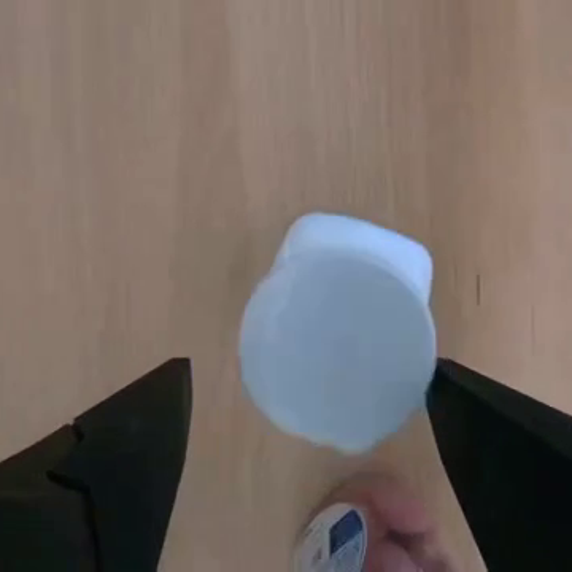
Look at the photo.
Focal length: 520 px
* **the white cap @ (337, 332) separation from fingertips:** 1.1 centimetres
